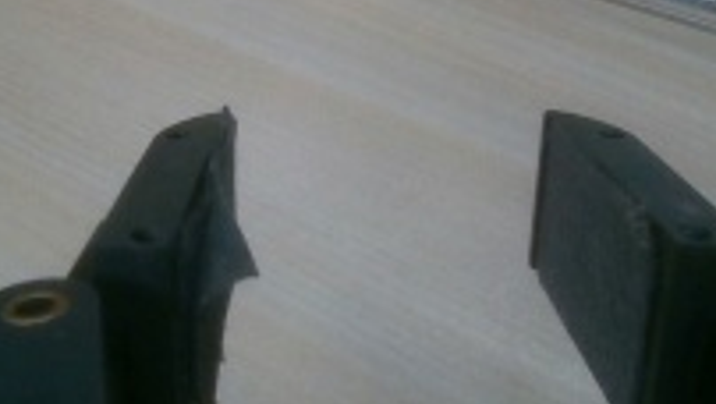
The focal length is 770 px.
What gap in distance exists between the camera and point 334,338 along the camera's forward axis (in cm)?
16.1

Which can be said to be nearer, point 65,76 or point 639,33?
point 639,33

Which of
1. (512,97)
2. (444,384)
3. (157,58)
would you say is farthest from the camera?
(157,58)

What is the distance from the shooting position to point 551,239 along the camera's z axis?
0.334 ft

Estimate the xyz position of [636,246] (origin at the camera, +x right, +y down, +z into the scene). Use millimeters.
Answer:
(27, 4, 78)

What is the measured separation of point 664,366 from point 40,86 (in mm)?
174

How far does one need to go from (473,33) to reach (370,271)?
6.4 centimetres

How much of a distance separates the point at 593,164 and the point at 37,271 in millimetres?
137

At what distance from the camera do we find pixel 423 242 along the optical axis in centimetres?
16.7

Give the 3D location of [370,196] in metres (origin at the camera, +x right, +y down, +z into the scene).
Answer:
(0.003, -0.002, 0.173)

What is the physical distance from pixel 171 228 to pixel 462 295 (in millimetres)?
95

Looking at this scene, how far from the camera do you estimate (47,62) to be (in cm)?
20.3

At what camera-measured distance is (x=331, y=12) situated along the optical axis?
19.5cm

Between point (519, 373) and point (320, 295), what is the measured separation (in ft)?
0.139

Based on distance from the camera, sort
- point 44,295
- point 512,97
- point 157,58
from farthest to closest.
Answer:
point 157,58 > point 512,97 > point 44,295

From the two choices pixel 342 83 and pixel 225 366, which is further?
pixel 342 83

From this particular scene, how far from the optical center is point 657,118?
0.556 ft

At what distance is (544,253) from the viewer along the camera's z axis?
0.352 feet

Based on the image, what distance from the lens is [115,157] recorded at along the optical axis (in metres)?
0.187

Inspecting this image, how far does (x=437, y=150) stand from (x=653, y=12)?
0.061 meters

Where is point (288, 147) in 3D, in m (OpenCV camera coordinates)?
(-0.016, -0.013, 0.181)

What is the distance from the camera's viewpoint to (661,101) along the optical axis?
17.1cm

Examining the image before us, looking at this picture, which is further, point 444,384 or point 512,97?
point 512,97
